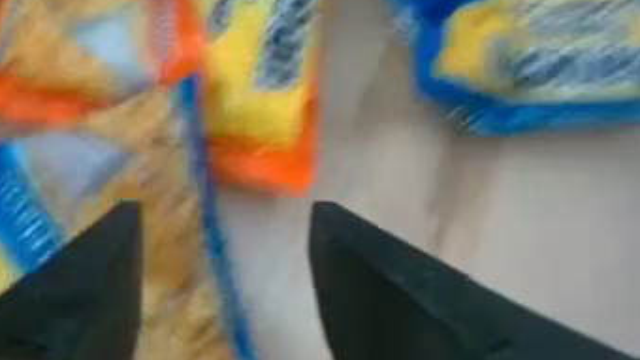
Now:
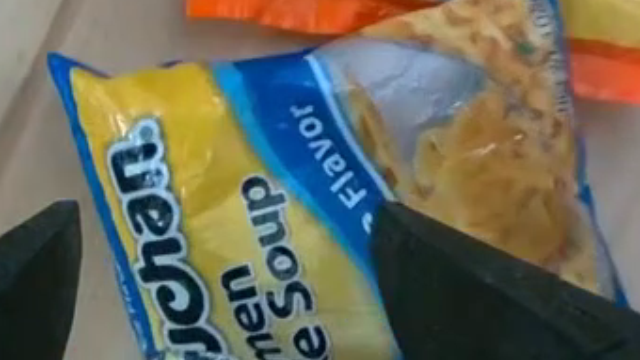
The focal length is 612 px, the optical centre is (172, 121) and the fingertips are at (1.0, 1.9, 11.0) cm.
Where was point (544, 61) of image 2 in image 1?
[175, 150]
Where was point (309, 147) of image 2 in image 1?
[6, 206]
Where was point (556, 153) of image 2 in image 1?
[179, 215]
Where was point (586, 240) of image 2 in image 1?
[203, 278]
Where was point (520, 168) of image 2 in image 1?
[153, 225]
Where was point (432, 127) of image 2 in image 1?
[91, 193]
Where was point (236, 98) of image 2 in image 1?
out of view
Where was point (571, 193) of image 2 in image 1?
[192, 244]
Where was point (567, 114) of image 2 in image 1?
[192, 187]
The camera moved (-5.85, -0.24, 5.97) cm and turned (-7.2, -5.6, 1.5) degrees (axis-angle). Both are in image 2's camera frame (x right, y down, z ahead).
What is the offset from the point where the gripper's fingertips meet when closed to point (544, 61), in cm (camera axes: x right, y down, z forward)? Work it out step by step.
In image 1: (175, 150)
Lens distortion: small
Without the rotation = (175, 150) rotated by (7.2, 5.6, -1.5) degrees = (235, 72)
Disparity in x = 235 - 544 = -309 px
Pixels from centre = 235 - 172 = 63 px
Depth = (focal length * move right - pixels from centre * move ahead) / disparity = (612 * (-5.85) - 63 * 5.97) / (-309) = (-3580.2 - 376.11) / (-309) = -3956.31 / (-309) = 12.8 cm
Right of the camera = (x - centre x) * depth / focal length = (544 - 172) * 12.8 / 612 = 7.8 cm
Down from the camera = (y - centre y) * depth / focal length = (61 - 121) * 12.8 / 612 = -1.3 cm
From the fingertips = (right, down, depth) - fingertips = (7.8, -1.3, 12.8) - (1.0, 1.9, 11.0) = (6.8, -3.2, 1.8) cm
Between the fingers? no
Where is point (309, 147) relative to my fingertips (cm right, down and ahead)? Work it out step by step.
In image 1: (6, 206)
Lens distortion: small
Without the rotation = (6, 206) rotated by (7.2, 5.6, -1.5) degrees = (71, 131)
Disparity in x = 71 - 309 = -238 px
Pixels from centre = 71 - 172 = -101 px
Depth = (focal length * move right - pixels from centre * move ahead) / disparity = (612 * (-5.85) - (-101) * 5.97) / (-238) = (-3580.2 - (-602.97)) / (-238) = -2977.23 / (-238) = 12.5 cm
Right of the camera = (x - centre x) * depth / focal length = (309 - 172) * 12.5 / 612 = 2.8 cm
Down from the camera = (y - centre y) * depth / focal length = (147 - 121) * 12.5 / 612 = 0.5 cm
From the fingertips = (right, down, depth) - fingertips = (2.8, 0.5, 12.5) - (1.0, 1.9, 11.0) = (1.8, -1.4, 1.5) cm
Between the fingers? no
